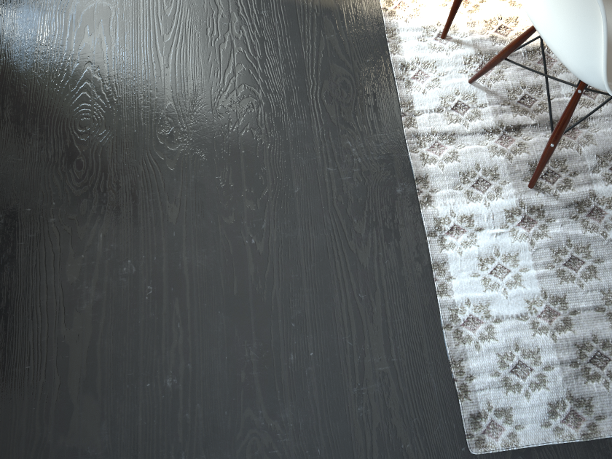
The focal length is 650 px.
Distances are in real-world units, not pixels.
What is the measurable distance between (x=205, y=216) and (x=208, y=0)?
81cm

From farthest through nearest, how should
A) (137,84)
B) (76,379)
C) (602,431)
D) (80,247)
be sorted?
(137,84) → (80,247) → (76,379) → (602,431)

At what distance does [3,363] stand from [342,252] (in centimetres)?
97

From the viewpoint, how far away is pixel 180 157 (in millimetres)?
1955

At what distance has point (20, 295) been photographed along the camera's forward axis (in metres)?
1.81

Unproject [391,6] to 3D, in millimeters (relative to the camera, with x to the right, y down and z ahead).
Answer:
(284, -738, 2129)

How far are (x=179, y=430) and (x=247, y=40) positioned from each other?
123cm

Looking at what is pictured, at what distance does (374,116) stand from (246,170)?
425 mm

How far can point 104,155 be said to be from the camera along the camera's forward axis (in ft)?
6.46

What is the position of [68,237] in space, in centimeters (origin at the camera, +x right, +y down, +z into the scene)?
(-69, 2, 187)

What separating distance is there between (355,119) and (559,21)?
727 mm

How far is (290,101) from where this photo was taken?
6.60ft

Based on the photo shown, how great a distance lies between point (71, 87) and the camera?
6.81 ft

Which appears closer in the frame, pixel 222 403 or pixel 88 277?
pixel 222 403

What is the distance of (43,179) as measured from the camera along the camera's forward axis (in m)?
1.95

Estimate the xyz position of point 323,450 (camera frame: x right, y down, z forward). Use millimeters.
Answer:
(44, 548, 1617)

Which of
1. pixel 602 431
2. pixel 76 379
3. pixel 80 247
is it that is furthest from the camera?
pixel 80 247

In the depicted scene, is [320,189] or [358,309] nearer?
[358,309]

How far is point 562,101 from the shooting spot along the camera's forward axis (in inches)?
77.2

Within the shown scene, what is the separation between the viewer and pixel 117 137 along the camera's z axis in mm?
1994

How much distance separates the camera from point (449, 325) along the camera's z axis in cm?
171

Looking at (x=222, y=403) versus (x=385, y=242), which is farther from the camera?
(x=385, y=242)

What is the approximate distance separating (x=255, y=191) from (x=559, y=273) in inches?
34.4
